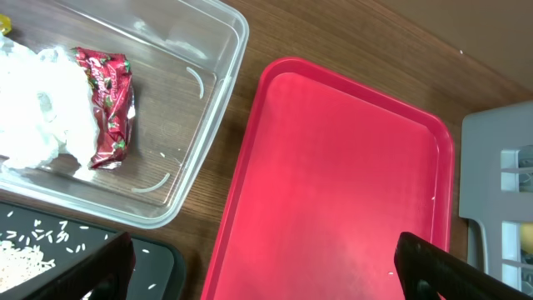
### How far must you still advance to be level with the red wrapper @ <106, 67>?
The red wrapper @ <106, 67>: 191 millimeters.

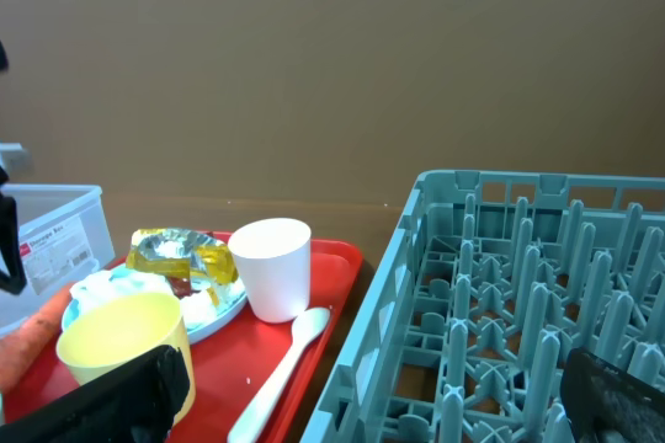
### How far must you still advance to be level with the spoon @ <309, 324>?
The spoon @ <309, 324>: 225 millimeters.

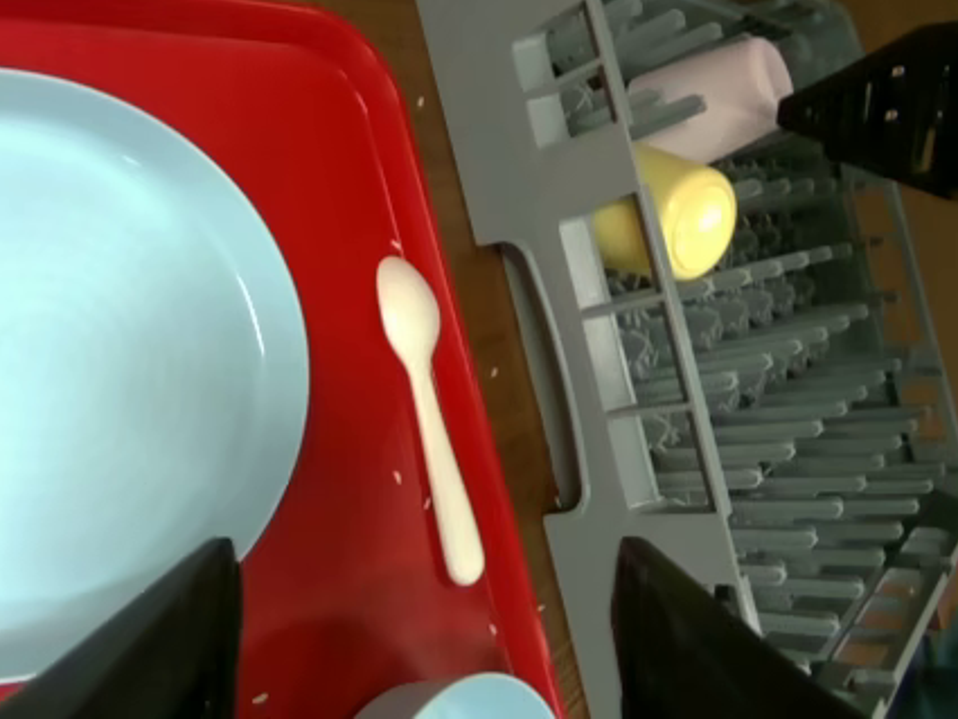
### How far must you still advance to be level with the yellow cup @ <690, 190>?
The yellow cup @ <690, 190>: 263 millimeters.

